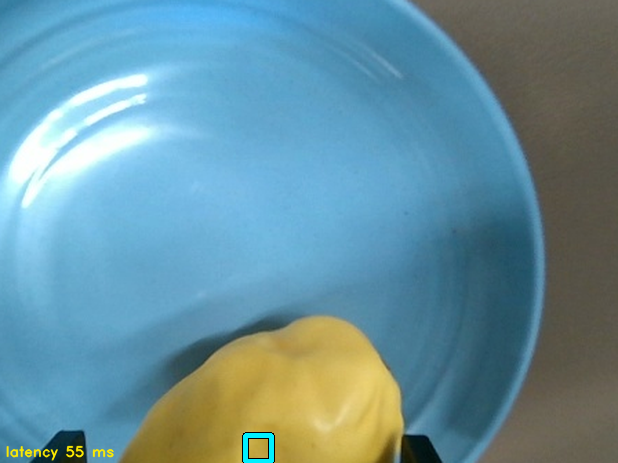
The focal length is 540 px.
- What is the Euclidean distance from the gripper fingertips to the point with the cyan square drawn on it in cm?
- 3.4cm
